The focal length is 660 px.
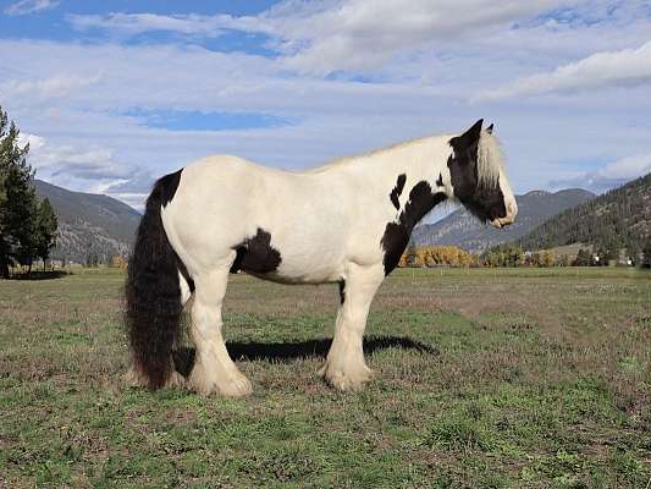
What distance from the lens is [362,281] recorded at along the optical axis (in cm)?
933

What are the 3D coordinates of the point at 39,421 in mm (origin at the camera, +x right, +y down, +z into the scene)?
(-3181, 1964, 7323)

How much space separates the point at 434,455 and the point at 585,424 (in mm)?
2151

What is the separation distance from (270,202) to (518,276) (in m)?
56.3

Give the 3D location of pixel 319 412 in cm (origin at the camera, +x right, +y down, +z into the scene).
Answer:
(-7, 194, 765)

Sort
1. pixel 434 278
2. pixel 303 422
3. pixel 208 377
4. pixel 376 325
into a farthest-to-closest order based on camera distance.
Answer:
pixel 434 278 → pixel 376 325 → pixel 208 377 → pixel 303 422

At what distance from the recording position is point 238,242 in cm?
857

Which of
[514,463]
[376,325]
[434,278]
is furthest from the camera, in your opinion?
[434,278]

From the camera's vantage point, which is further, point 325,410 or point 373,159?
point 373,159

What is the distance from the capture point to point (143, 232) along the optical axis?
8827 millimetres

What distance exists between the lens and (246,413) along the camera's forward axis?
767 centimetres

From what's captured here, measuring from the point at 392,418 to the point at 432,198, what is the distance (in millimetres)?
3881

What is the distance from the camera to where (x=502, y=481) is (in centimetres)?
553

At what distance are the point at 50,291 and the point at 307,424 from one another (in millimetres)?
30330

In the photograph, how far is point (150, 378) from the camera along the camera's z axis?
28.8ft

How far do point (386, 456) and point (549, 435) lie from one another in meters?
1.92

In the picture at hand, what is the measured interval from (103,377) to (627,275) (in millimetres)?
60527

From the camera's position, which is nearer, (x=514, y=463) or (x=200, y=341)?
(x=514, y=463)

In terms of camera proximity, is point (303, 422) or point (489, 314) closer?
point (303, 422)

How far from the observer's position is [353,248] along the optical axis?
364 inches

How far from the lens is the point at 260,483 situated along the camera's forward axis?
5.51 metres

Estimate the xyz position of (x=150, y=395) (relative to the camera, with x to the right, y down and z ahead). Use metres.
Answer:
(-2.26, 1.95, 8.54)

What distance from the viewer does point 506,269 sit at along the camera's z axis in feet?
261
